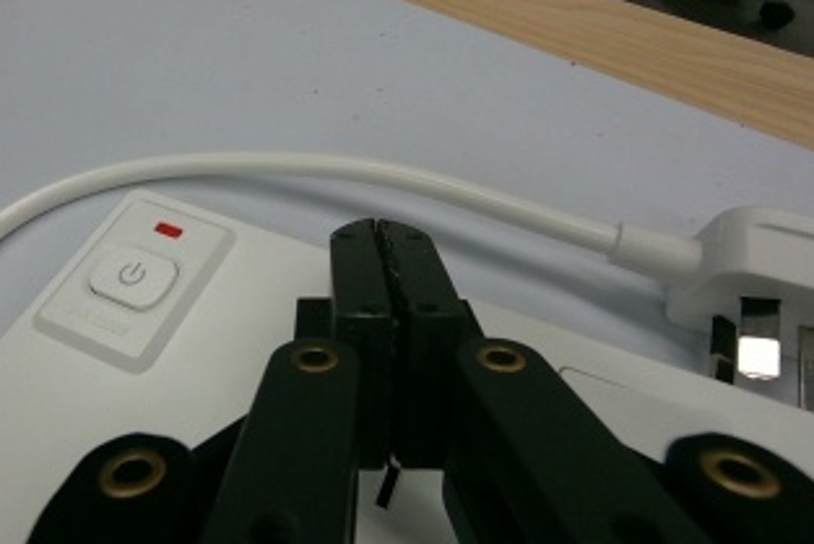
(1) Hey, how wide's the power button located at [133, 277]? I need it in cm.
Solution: 1.2 cm
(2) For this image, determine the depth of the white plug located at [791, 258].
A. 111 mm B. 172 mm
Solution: A.
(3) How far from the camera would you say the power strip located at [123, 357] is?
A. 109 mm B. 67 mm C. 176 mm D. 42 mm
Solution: A.
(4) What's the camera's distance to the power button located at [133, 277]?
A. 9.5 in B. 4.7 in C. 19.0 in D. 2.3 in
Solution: B.
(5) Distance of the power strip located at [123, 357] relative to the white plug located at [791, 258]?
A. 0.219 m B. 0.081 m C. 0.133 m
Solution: C.
